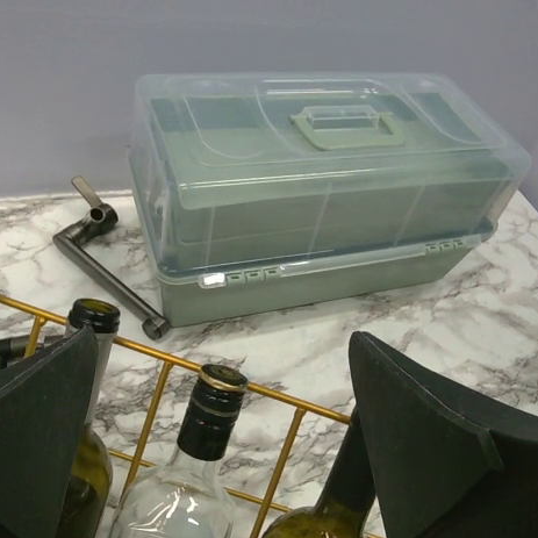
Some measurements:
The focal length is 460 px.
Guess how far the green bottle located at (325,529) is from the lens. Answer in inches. 9.8
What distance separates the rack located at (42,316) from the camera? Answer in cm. 28.0
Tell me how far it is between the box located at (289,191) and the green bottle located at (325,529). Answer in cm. 26.9
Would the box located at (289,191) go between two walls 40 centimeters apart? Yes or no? Yes.
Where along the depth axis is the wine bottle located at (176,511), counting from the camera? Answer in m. 0.247
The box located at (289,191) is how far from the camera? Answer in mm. 407
